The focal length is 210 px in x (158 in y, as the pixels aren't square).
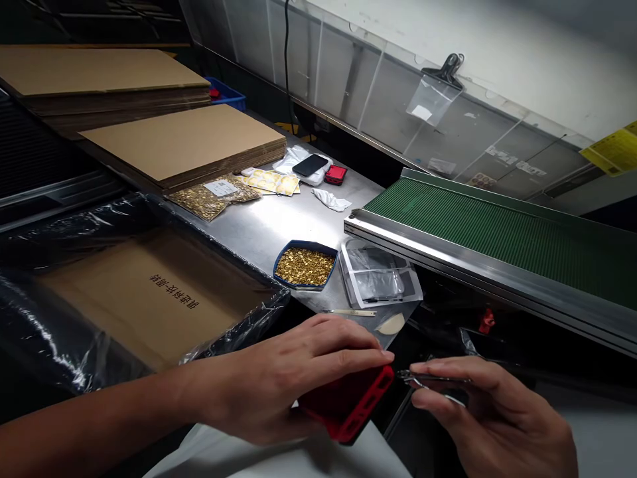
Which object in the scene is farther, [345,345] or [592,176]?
[592,176]

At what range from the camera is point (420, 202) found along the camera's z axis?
1.927 ft

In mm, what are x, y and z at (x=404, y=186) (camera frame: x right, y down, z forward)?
(293, -238, 651)

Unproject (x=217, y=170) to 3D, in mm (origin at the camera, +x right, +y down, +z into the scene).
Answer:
(-333, -314, 779)

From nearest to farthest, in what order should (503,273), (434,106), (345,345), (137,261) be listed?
(345,345), (503,273), (434,106), (137,261)

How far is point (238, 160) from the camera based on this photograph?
2.629 ft

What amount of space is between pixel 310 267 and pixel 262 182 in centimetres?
48.1

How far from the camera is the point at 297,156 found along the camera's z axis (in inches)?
34.25

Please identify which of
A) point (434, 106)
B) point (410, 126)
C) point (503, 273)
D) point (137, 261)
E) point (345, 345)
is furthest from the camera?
point (137, 261)

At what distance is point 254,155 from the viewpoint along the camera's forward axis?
2.739ft

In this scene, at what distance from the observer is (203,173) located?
2.490 ft

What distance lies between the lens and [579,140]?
373mm

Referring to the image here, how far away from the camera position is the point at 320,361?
0.17 metres

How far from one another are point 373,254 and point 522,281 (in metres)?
0.40

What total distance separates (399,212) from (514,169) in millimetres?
381

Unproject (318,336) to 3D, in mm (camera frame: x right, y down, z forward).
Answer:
(2, 113, 183)

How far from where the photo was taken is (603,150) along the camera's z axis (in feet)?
0.94

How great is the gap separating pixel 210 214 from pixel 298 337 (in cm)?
65.3

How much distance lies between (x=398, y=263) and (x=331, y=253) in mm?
235

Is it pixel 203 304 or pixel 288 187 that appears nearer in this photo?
pixel 203 304

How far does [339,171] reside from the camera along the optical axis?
84.7 cm

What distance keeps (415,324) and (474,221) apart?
0.90 m

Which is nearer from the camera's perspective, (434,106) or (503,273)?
(503,273)
